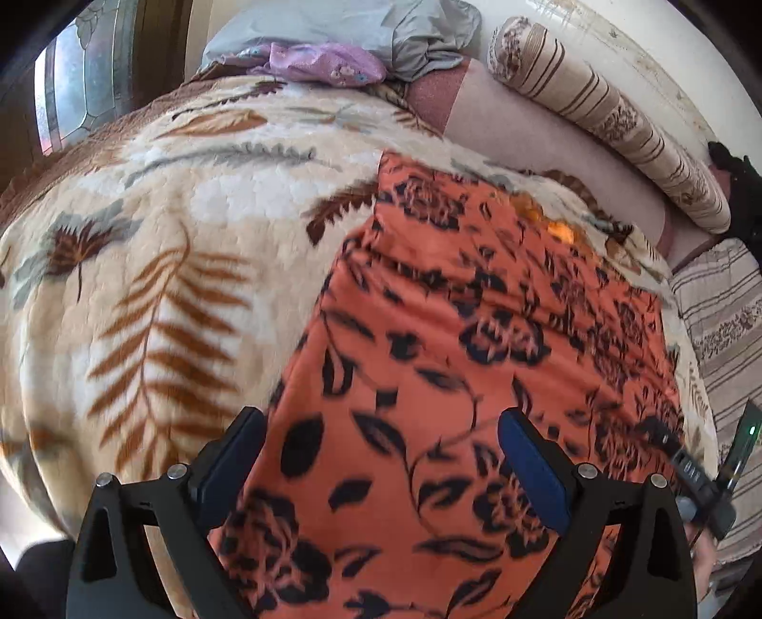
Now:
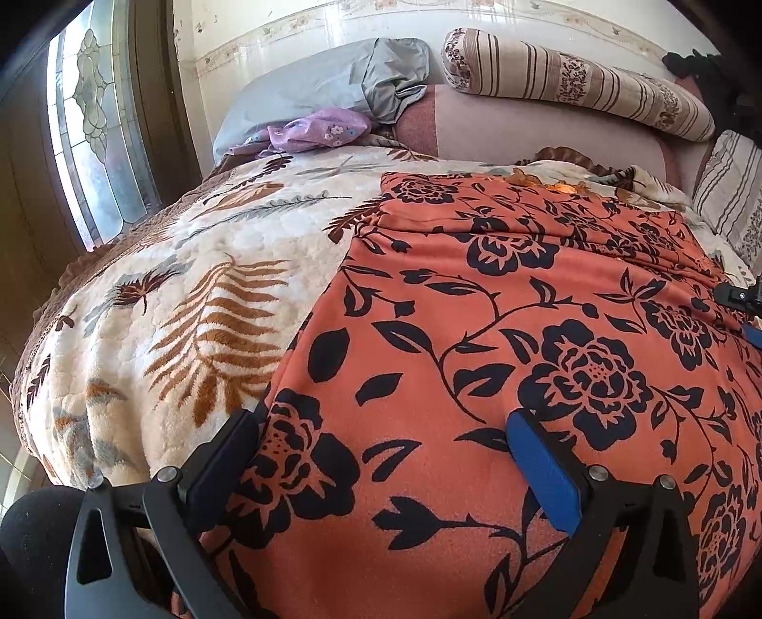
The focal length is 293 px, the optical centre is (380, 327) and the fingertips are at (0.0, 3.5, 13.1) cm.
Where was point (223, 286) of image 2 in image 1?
[175, 299]
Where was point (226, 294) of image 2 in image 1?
[179, 314]
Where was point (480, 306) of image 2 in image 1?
[460, 410]
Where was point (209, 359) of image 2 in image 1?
[166, 428]
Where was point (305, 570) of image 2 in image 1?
out of view
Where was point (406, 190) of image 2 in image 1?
[410, 196]
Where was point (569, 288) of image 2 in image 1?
[544, 400]
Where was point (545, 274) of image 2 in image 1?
[527, 376]
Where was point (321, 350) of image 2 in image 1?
[294, 444]
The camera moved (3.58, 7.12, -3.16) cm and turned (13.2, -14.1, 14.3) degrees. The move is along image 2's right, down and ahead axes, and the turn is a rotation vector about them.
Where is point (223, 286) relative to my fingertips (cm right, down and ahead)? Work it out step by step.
Same point in image 1: (175, 299)
Lens distortion: significant, but it mostly cancels in the depth
Corrected for the turn = (175, 299) rotated by (-13.2, 14.1, -14.3) degrees = (272, 404)
Shift in y = 404 − 286 = 118 px
Pixels from centre = 404 − 327 = 77 px
Depth = (focal length × move down − pixels from centre × move ahead) ÷ shift = (293 × 7.12 − 77 × (-3.16)) ÷ 118 = (2086.16 − (-243.32)) ÷ 118 = 2329.48 ÷ 118 = 19.7 cm
Right of the camera ≈ -11.8 cm
Down from the camera ≈ -3.1 cm
From the fingertips = (right, down, depth) − fingertips = (-11.8, -3.1, 19.7) − (0.0, 3.5, 13.1) = (-11.8, -6.6, 6.6) cm
Is that point where the fingertips would close? no
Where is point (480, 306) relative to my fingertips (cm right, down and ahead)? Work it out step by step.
Same point in image 1: (460, 410)
Lens distortion: small
Corrected for the turn = (460, 410) rotated by (-13.2, 14.1, -14.3) degrees = (590, 466)
Shift in y = 466 − 306 = 160 px
Pixels from centre = 466 − 327 = 139 px
Depth = (focal length × move down − pixels from centre × move ahead) ÷ shift = (293 × 7.12 − 139 × (-3.16)) ÷ 160 = (2086.16 − (-439.24)) ÷ 160 = 2525.4 ÷ 160 = 15.8 cm
Right of the camera ≈ 5.7 cm
Down from the camera ≈ -1.1 cm
From the fingertips = (right, down, depth) − fingertips = (5.7, -1.1, 15.8) − (0.0, 3.5, 13.1) = (5.7, -4.6, 2.7) cm
Is that point where the fingertips would close? no
